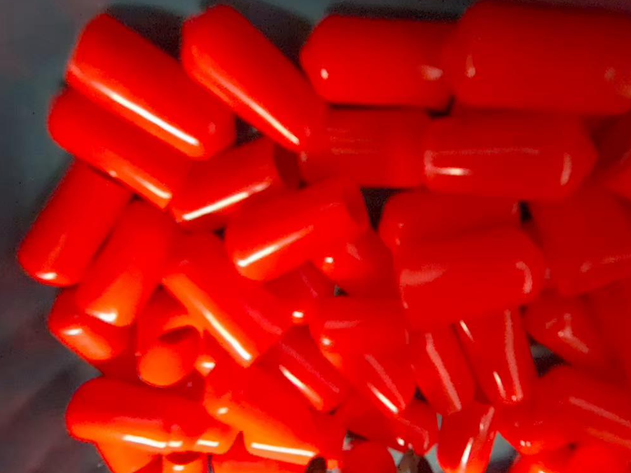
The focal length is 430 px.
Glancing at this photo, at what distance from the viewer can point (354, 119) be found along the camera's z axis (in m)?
0.067

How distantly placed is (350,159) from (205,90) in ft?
0.082

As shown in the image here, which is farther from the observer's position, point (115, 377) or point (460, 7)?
point (115, 377)

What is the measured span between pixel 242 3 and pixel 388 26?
0.077 ft

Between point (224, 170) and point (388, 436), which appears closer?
point (224, 170)

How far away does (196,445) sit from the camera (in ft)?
0.321

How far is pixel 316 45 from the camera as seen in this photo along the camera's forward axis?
0.063 meters

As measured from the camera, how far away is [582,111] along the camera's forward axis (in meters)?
0.052

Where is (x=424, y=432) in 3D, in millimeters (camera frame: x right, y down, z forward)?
(25, 40, 92)

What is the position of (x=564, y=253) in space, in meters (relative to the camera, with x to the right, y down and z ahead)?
(0.039, 0.002, 0.063)

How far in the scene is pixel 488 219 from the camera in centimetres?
6.5

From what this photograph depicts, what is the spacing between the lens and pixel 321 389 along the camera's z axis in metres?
0.090

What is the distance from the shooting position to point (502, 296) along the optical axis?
66 millimetres

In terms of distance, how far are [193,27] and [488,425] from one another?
0.090 metres

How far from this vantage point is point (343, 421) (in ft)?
0.312

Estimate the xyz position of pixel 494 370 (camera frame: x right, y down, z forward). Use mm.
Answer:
(35, 24, 79)

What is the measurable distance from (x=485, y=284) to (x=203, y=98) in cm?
5.2

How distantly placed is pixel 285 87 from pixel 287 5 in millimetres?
12

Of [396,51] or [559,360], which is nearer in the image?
[396,51]

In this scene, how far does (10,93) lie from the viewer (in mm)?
75

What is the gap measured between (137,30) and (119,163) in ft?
0.066
